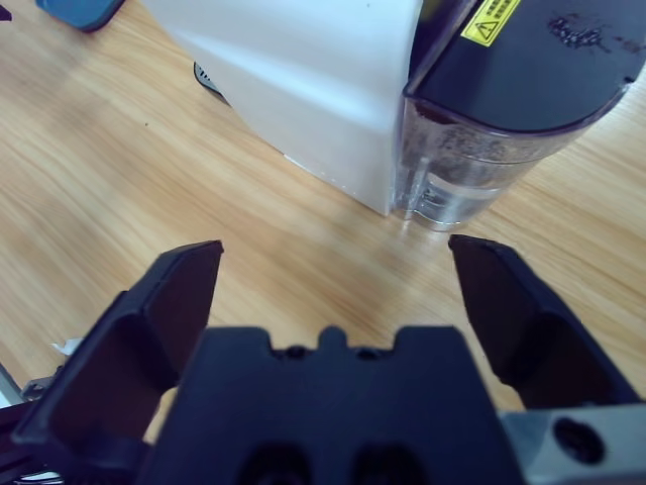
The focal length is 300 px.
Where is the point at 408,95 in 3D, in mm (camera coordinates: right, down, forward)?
(30, -64, 118)

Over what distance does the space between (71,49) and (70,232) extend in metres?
0.265

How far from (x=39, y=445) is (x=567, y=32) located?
0.625ft

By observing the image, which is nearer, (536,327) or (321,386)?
(321,386)

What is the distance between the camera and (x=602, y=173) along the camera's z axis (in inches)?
10.07

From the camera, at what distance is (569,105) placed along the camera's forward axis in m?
0.106

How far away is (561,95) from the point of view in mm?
107

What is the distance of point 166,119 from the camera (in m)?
0.344

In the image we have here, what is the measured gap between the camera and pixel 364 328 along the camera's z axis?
0.271 metres

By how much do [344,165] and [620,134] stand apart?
0.252 m

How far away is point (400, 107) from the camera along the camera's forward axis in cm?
12.9

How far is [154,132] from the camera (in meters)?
0.344

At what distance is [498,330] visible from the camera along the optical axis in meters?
0.087

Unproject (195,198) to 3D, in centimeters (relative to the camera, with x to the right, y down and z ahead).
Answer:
(-14.7, -6.2, 32.2)

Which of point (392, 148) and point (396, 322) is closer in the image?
point (392, 148)

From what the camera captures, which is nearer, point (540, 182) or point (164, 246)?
point (540, 182)

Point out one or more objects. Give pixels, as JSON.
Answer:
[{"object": "clear water tank", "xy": [495, 141]}]

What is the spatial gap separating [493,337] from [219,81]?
9.74 inches
